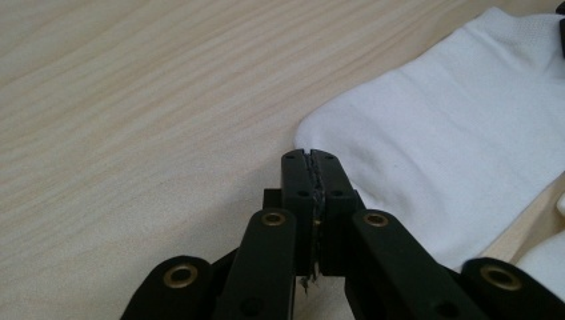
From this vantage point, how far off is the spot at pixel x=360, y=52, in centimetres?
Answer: 14.8 centimetres
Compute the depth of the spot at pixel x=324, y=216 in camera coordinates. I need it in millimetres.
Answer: 75 millimetres
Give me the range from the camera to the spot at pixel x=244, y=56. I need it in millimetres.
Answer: 140 millimetres
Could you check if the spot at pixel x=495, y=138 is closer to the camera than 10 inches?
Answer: yes
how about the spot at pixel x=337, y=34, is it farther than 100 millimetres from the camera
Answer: yes
